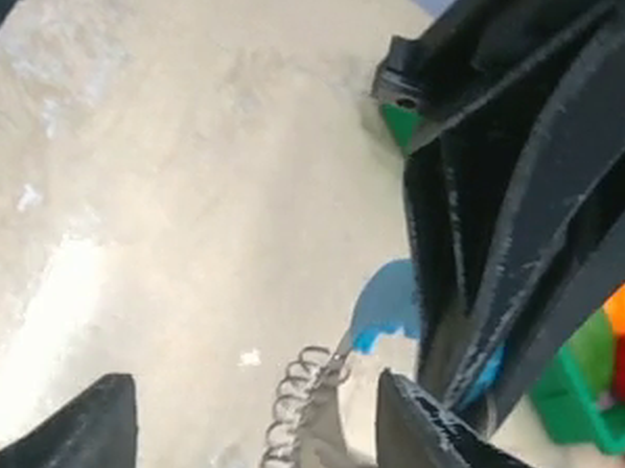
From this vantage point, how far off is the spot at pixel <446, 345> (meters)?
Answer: Approx. 0.224 m.
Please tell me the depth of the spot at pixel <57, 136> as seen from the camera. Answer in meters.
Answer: Approx. 0.543 m.
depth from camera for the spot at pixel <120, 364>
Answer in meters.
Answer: Approx. 0.513 m.
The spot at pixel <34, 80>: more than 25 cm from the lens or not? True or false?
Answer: True.
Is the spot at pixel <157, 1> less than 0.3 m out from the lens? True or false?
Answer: False.
